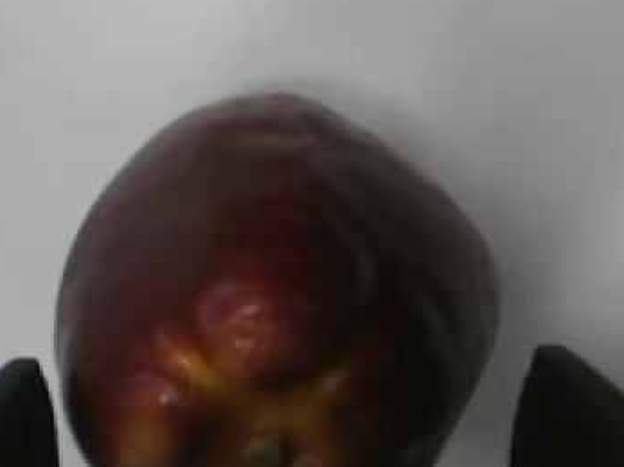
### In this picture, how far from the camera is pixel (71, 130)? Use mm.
About 162 mm

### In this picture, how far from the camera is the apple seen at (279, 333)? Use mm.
About 97 mm

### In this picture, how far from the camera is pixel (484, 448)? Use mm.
About 180 mm

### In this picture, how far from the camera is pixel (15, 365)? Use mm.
About 112 mm

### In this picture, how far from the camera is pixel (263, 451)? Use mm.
About 99 mm

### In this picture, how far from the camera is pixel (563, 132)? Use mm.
About 153 mm

